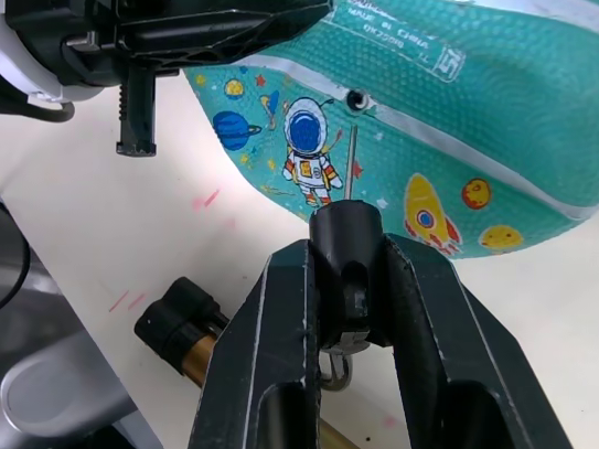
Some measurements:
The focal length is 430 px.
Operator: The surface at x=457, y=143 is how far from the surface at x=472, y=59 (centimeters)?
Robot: 2.5
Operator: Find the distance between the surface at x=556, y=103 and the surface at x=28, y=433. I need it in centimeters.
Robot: 44.5
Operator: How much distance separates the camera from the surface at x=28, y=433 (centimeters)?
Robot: 36.7
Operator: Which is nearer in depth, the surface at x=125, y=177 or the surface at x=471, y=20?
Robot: surface at x=471, y=20
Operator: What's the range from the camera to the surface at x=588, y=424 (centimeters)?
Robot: 19.5
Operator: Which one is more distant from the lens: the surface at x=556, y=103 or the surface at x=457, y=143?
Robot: surface at x=457, y=143
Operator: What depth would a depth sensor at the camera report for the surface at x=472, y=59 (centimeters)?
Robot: 10.2
